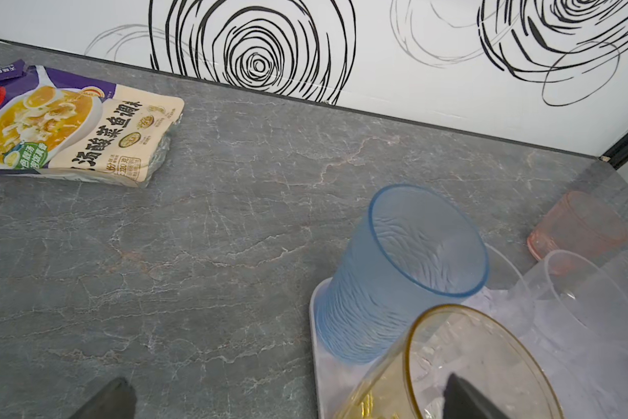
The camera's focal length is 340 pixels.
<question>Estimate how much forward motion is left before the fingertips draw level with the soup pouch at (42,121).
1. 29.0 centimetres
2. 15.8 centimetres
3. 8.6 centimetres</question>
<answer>1.</answer>
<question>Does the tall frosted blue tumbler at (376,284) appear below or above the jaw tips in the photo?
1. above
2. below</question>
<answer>1.</answer>
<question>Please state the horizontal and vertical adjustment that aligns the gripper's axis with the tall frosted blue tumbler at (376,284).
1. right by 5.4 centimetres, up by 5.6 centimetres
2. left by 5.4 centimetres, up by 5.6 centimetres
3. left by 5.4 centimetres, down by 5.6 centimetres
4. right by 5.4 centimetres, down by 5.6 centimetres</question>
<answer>4.</answer>
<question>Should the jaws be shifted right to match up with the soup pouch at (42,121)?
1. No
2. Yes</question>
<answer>1.</answer>
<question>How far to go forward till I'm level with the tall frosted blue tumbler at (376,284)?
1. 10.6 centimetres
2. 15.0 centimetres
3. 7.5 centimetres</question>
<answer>1.</answer>
